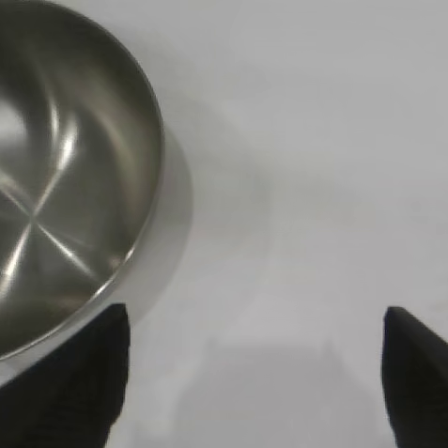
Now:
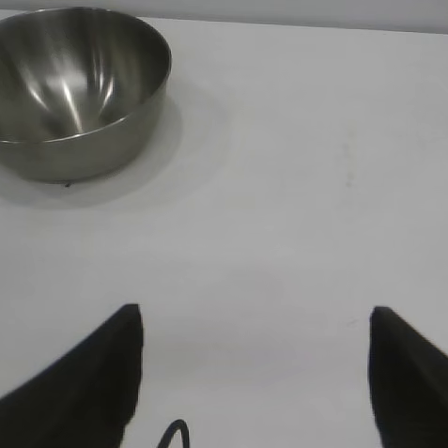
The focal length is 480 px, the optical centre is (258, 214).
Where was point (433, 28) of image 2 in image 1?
out of view
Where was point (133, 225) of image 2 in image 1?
hidden
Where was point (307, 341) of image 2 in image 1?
out of view
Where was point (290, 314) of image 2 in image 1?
out of view
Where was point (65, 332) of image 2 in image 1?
out of view
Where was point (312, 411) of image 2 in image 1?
out of view
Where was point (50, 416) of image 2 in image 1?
on the gripper
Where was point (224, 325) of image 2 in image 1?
out of view
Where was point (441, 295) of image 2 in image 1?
out of view
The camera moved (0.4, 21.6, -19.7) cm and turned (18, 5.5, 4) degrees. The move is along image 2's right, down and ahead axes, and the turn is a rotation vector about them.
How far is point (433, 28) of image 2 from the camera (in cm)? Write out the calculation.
Same point in image 1: out of view, so can't triangulate
Estimated depth: about 70.3 cm
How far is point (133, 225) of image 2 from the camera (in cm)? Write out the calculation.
Same point in image 1: hidden, so can't triangulate
Estimated depth: about 43.4 cm
